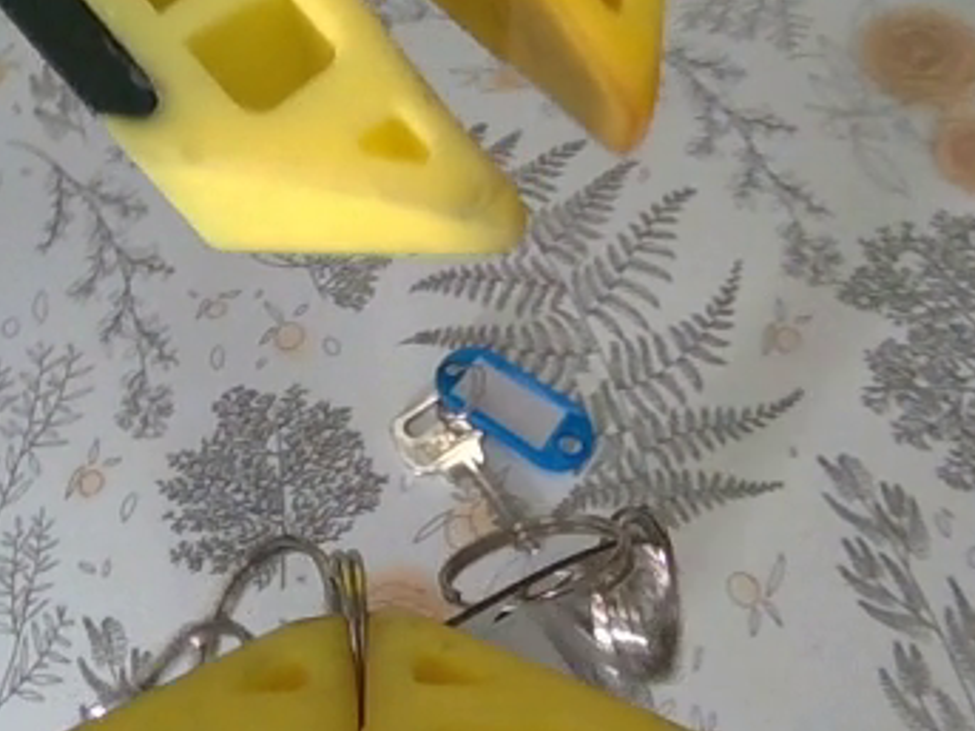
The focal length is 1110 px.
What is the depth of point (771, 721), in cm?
26.4
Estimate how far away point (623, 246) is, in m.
0.337
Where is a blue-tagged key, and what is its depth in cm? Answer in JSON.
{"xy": [527, 416], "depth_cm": 31.1}
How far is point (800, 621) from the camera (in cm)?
27.5
